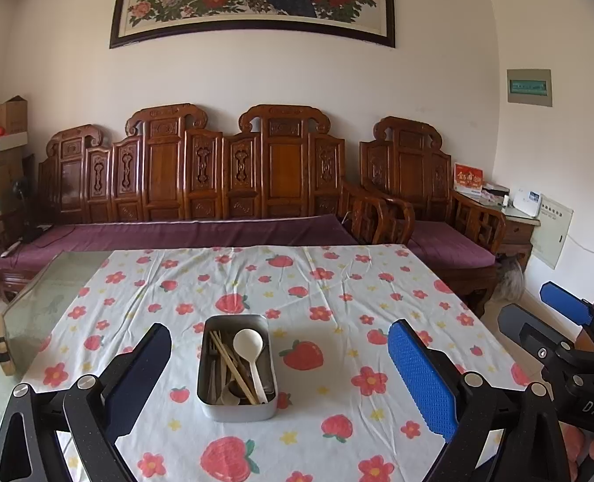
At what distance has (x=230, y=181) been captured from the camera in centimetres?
145.6

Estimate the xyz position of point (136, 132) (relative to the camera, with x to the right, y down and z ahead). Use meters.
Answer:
(-0.942, -0.656, 1.311)

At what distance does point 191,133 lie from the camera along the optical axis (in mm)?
1366

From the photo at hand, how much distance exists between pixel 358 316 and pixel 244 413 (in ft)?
1.18

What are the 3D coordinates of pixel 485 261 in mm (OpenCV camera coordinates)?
(967, 98, 1140)

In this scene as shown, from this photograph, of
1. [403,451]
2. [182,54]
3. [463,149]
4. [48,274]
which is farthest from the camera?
[463,149]

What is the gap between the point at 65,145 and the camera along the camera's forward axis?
1.22 meters

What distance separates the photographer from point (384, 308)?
639 millimetres

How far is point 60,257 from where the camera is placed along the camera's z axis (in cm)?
73.1

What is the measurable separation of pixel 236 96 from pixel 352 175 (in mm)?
840

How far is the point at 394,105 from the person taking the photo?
1498mm

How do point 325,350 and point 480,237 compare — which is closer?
point 325,350

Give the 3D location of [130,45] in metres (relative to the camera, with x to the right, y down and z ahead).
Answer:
(-0.999, -1.234, 1.105)

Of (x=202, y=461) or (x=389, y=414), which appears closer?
(x=202, y=461)

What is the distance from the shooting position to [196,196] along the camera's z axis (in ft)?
4.72

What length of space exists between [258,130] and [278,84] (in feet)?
1.02

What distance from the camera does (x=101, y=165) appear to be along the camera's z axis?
51.54 inches

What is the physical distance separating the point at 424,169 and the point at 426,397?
5.905 feet

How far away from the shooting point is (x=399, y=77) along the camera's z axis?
4.682 ft

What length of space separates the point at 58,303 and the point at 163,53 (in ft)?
4.81

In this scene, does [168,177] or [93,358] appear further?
[168,177]

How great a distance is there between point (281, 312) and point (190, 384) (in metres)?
0.27

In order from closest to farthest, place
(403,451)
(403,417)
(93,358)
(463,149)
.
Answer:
1. (403,451)
2. (403,417)
3. (93,358)
4. (463,149)
